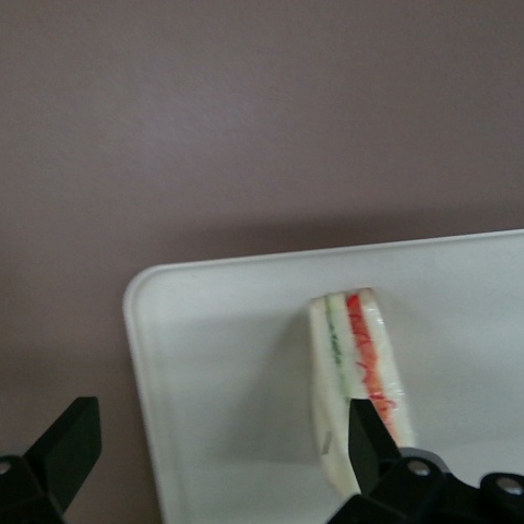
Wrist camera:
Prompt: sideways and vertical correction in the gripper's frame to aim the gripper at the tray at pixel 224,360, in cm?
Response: left 1.4 cm, then down 4.8 cm

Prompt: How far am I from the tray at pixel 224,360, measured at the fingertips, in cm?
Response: about 17.0 cm

